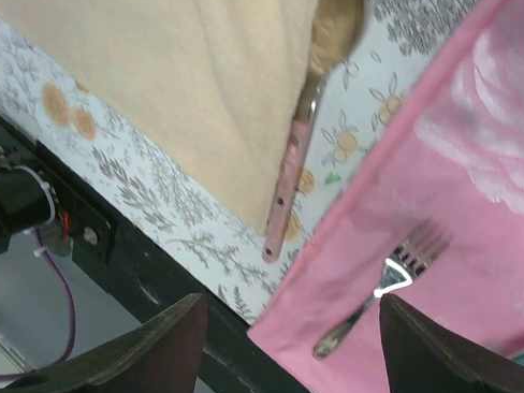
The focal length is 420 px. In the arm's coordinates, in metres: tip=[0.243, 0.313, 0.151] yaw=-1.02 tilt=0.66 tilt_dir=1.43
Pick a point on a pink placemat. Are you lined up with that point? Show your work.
Pink placemat: pixel (511, 146)
Where the gripper would land if lowered vertically: (403, 199)
Error right in the picture ≈ 0.050 m
Error up in the picture ≈ 0.035 m
Picture right, in the arm's axes = (cos(yaw), sin(yaw)) = (cos(-1.02), sin(-1.02)) = (0.523, -0.852)
Picture up, in the arm's axes = (-sin(yaw), cos(yaw)) = (0.852, 0.523)
Move = error right * picture right + error up * picture up = 0.050 * (0.523, -0.852) + 0.035 * (0.852, 0.523) = (0.056, -0.024) m
New position = tip + move = (0.243, 0.313) + (0.056, -0.024) = (0.299, 0.289) m
Length of the move = sqrt(0.056^2 + (-0.024)^2) = 0.061 m
Lined up (within 0.02 m)? 0.061 >= 0.02, so no
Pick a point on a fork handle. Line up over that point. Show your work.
Fork handle: pixel (332, 339)
Where the gripper would land if lowered vertically: (403, 199)
Error right in the picture ≈ -0.044 m
Error up in the picture ≈ -0.128 m
Picture right, in the arm's axes = (cos(yaw), sin(yaw)) = (cos(-1.02), sin(-1.02)) = (0.523, -0.852)
Picture up, in the arm's axes = (-sin(yaw), cos(yaw)) = (0.852, 0.523)
Move = error right * picture right + error up * picture up = -0.044 * (0.523, -0.852) + (-0.128) * (0.852, 0.523) = (-0.132, -0.029) m
New position = tip + move = (0.243, 0.313) + (-0.132, -0.029) = (0.111, 0.284) m
Length of the move = sqrt((-0.132)^2 + (-0.029)^2) = 0.135 m
Lined up before moving (within 0.02 m)? 0.135 >= 0.02, so no
